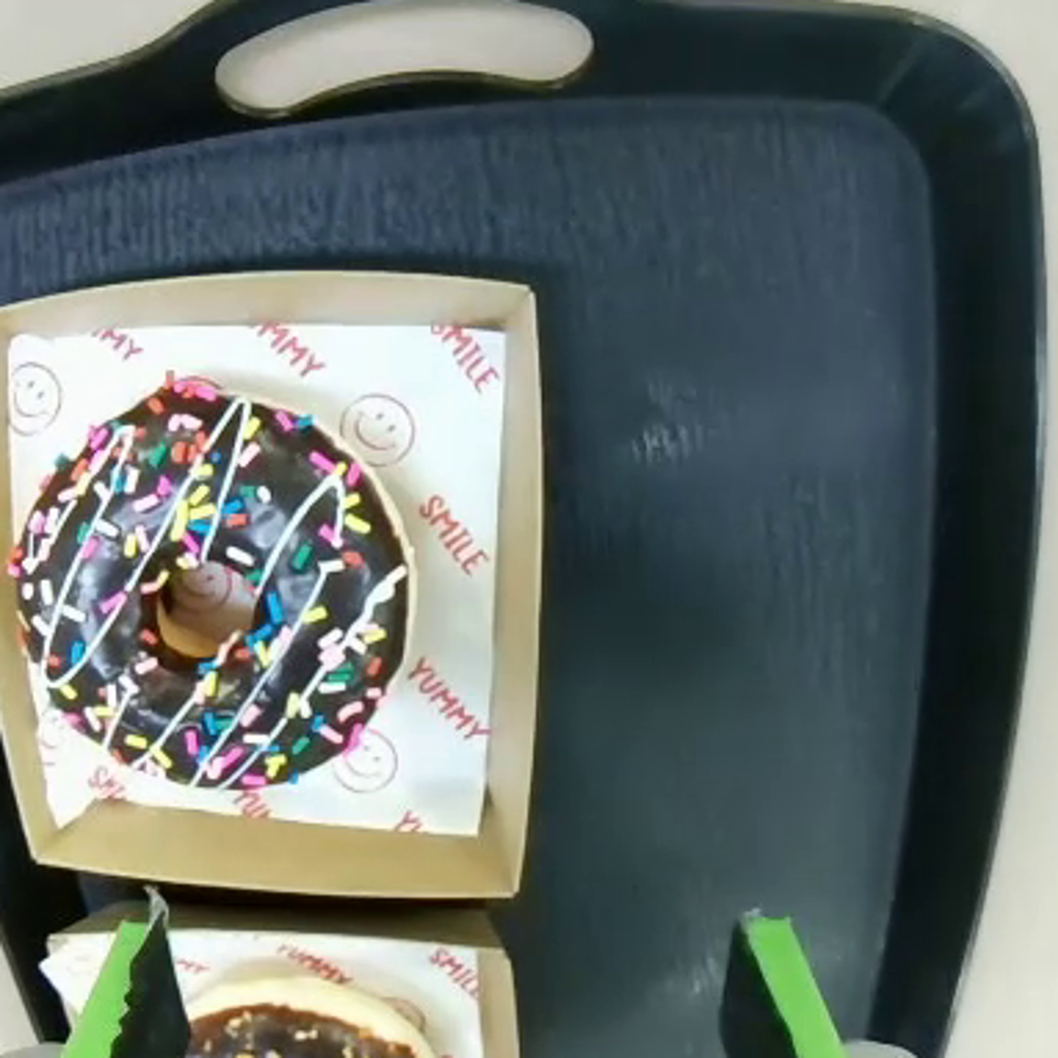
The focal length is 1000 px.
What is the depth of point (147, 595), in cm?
22.0
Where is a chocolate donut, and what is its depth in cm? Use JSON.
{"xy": [205, 479], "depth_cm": 21.1}
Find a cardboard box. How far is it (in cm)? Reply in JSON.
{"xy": [120, 838], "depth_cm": 25.4}
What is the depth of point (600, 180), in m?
0.211
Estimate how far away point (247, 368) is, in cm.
22.0
